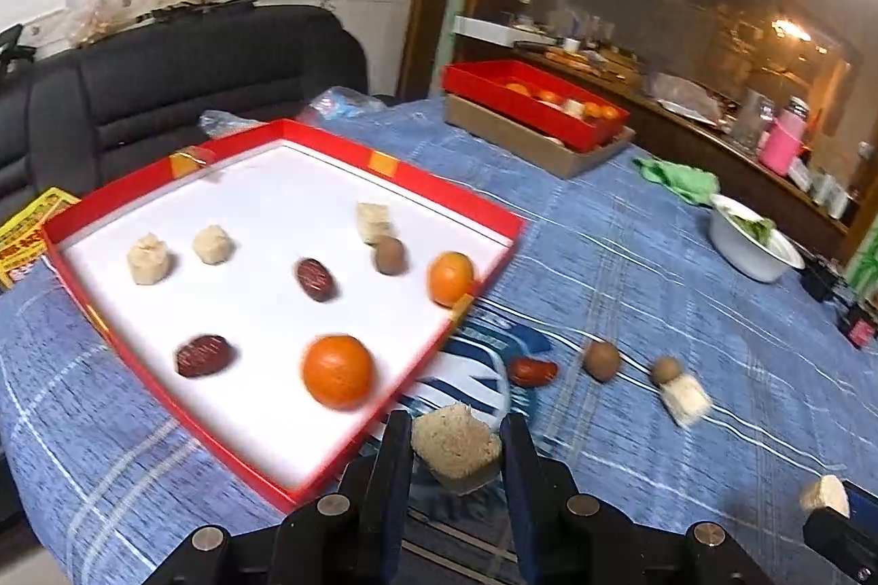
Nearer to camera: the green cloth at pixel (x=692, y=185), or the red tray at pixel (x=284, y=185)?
The red tray, I think.
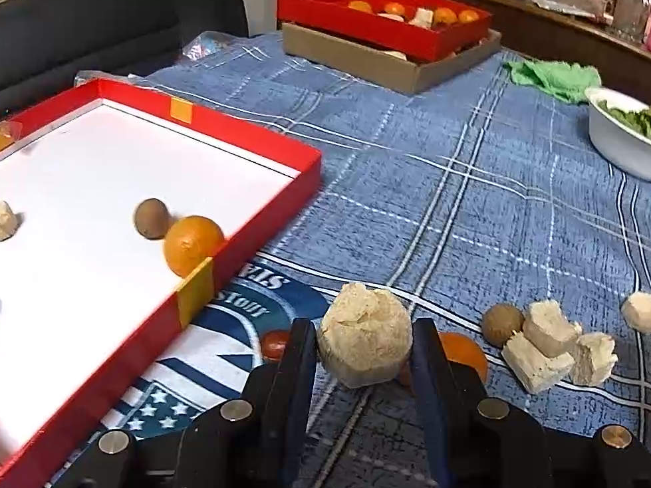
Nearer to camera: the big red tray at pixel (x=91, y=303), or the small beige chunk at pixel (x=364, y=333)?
The small beige chunk, I think.
